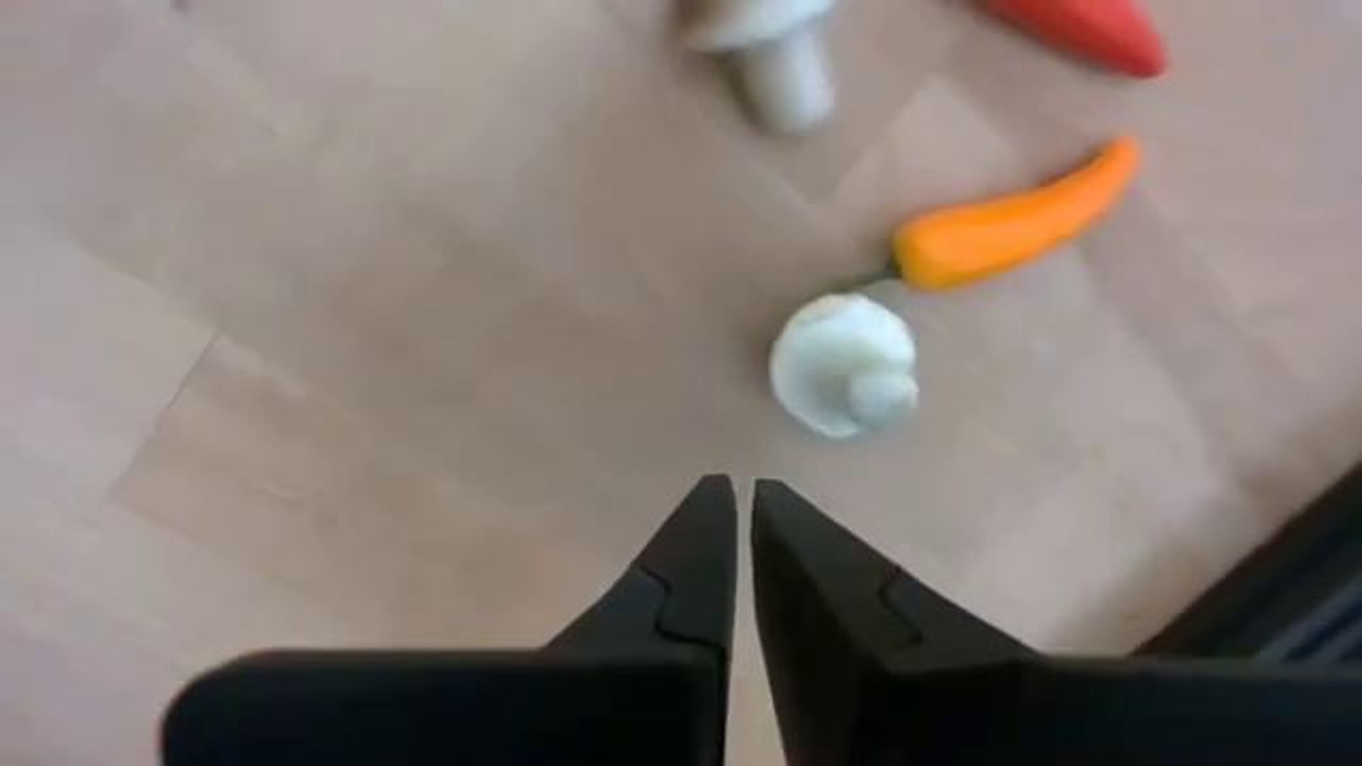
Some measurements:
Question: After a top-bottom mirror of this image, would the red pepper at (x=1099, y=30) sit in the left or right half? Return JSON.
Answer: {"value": "right"}

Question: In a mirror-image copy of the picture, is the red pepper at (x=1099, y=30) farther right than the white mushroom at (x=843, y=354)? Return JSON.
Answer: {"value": "no"}

